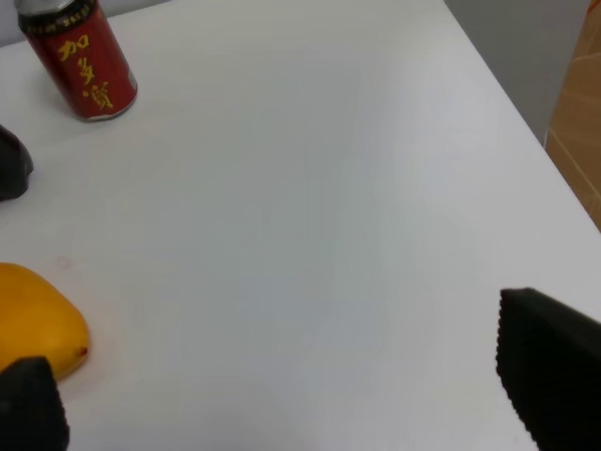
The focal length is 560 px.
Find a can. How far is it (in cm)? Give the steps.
Pixel: (80, 58)
Edges: (45, 68), (114, 35)
Size in the image = sqrt((114 - 45)**2 + (68 - 35)**2) = 76 px
Actual size ~ 6.1 cm
Depth = focal length * actual size / size in the image = 560 * 6.1 / 76 = 44.9 cm
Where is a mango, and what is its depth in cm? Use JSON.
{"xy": [38, 329], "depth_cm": 33.6}
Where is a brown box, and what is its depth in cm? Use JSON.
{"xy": [577, 132], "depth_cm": 137.3}
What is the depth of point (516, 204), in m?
0.393
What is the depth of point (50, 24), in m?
0.425
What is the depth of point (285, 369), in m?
0.338
